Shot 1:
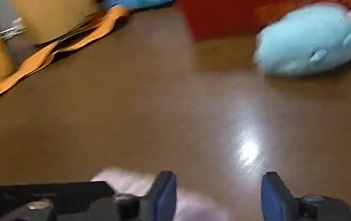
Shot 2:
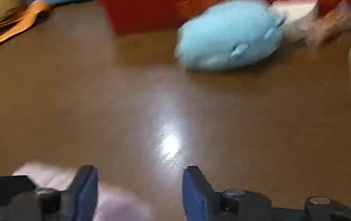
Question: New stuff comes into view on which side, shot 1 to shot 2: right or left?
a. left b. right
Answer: b

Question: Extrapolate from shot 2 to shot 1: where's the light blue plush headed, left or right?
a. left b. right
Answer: b

